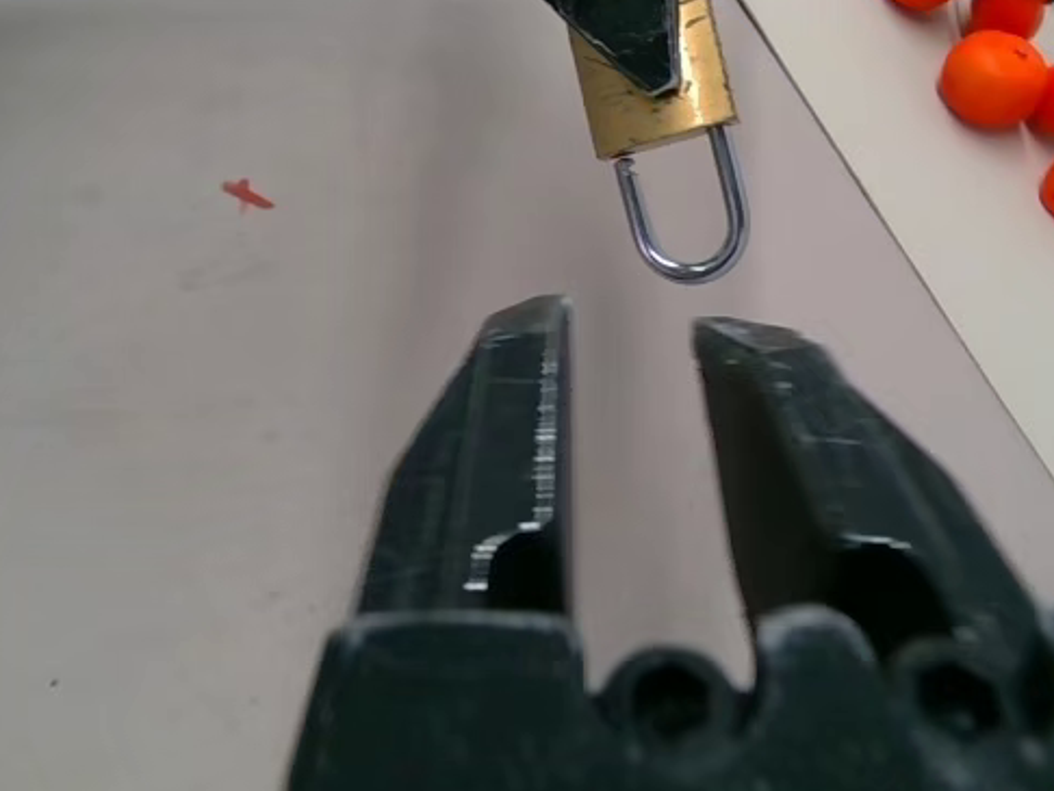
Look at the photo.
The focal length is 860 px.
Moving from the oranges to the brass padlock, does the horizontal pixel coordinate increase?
no
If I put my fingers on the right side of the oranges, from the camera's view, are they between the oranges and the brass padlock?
no
